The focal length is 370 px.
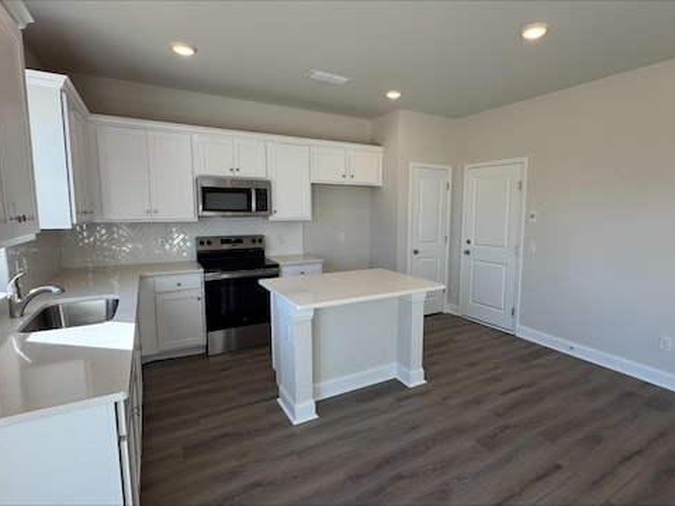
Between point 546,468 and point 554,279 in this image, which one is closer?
point 546,468

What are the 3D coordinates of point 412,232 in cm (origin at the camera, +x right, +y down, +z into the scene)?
(99, -26, 476)

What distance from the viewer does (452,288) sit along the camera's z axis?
509cm

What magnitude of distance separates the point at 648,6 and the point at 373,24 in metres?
1.67

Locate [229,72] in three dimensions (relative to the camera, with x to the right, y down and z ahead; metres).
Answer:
(-0.96, -1.64, 3.47)

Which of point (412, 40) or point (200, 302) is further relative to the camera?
point (200, 302)

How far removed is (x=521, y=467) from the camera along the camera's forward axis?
210 centimetres

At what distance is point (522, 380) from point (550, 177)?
2113 mm

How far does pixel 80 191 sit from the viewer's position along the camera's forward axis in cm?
289

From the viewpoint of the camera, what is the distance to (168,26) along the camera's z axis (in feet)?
8.63

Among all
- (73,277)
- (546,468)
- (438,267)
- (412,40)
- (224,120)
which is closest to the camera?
(546,468)

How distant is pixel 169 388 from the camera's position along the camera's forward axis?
3.19 meters

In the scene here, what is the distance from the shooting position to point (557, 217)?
3738 mm

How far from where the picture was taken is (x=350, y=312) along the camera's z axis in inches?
116

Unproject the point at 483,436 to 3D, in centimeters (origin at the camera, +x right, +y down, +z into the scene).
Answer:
(97, 122, 239)

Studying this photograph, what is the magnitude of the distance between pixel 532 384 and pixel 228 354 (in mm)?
2860

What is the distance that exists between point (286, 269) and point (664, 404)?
354 cm

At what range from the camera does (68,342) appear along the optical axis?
1.82m

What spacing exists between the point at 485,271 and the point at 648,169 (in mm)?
2036

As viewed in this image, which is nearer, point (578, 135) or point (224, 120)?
point (578, 135)

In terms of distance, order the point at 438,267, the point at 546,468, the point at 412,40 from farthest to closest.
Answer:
the point at 438,267 > the point at 412,40 > the point at 546,468

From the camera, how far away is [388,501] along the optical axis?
191 centimetres

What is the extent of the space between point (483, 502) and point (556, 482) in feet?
1.54
